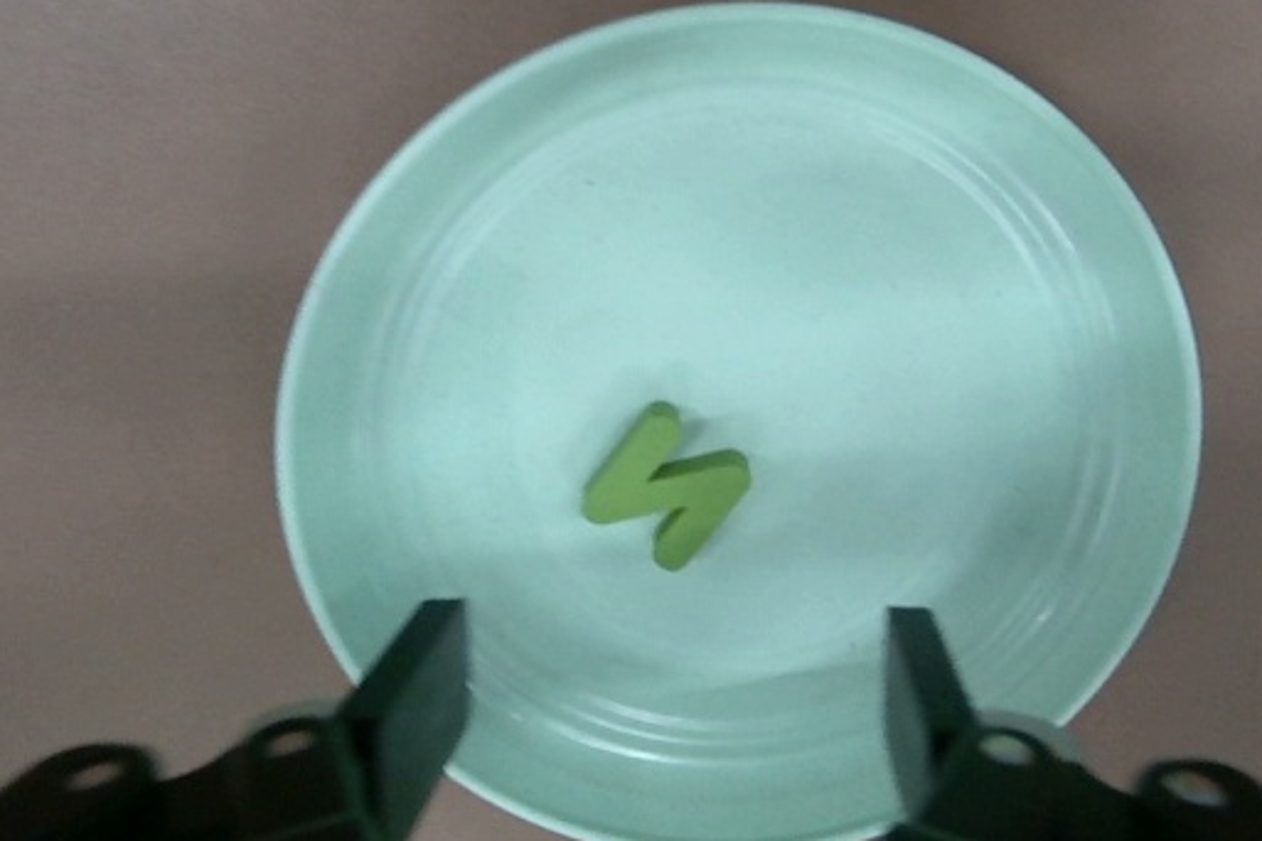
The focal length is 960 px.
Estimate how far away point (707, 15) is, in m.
0.178
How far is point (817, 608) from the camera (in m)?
0.238
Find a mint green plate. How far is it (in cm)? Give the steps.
Pixel: (795, 225)
Endpoints: (340, 661), (1127, 189)
Span in pixels = √((1127 − 340)² + (661 − 189)²) = 918 px
Physical span ≈ 19.3 cm
Distance = focal length × physical span / span in pixels = 960 × 19.3 / 918 = 20.2 cm
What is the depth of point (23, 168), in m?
0.200
